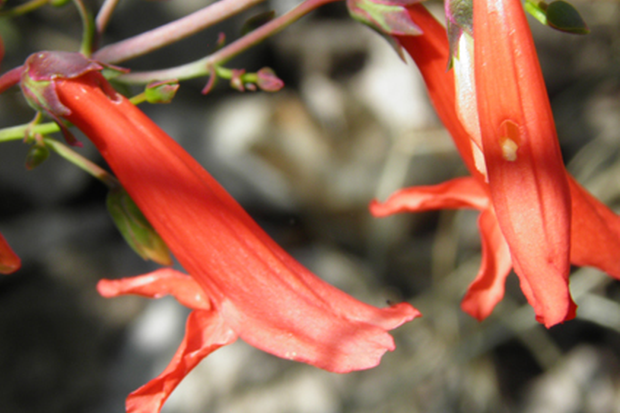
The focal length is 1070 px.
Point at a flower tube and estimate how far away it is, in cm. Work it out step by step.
Pixel: (218, 257)
Opposite edges: (28, 62), (331, 371)
Apparent size = sqrt((331 - 28)**2 + (371 - 62)**2) = 433 px
Physical size ~ 2.7 cm
Depth = focal length * physical size / apparent size = 1070 * 2.7 / 433 = 6.7 cm
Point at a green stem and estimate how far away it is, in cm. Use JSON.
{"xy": [239, 44], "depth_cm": 6.9}
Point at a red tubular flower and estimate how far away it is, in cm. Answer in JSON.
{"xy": [520, 132], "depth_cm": 6.3}
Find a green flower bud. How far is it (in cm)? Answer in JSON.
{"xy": [136, 228], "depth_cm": 7.1}
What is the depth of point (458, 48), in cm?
6.6
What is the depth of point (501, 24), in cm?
6.3
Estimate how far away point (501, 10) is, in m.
0.063
